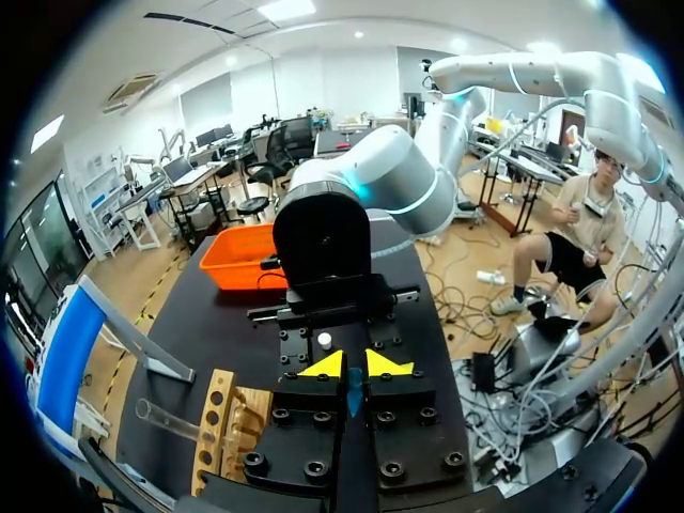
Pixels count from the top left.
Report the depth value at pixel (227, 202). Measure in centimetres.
Roughly 252.8 centimetres from the viewpoint.
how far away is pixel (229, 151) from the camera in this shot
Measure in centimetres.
Close to 193.5 centimetres.
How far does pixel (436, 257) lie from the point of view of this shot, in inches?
67.5 inches, roughly.
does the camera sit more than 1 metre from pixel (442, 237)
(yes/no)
yes
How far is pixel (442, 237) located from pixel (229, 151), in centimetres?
Approximately 234.0 centimetres.
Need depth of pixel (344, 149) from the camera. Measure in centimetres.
Roughly 150.3 centimetres.
